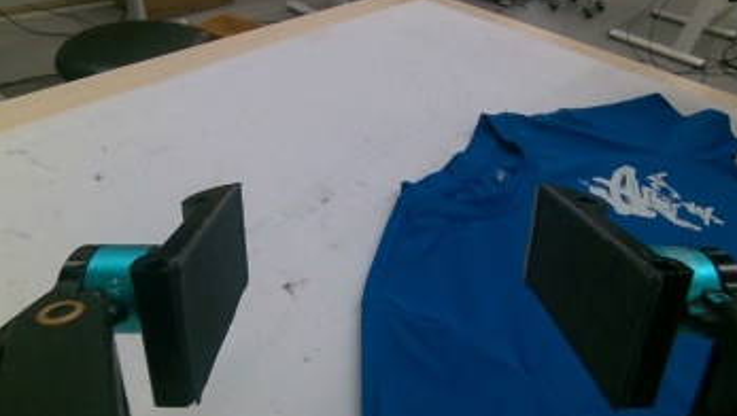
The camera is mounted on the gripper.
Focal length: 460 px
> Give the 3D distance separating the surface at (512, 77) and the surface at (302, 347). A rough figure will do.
38 centimeters
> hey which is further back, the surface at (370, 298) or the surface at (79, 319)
The surface at (370, 298)
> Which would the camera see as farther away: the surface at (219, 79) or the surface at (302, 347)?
The surface at (219, 79)
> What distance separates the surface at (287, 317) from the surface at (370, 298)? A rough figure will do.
4 centimeters
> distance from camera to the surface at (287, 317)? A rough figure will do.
23 centimeters
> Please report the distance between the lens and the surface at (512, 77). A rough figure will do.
49 centimeters
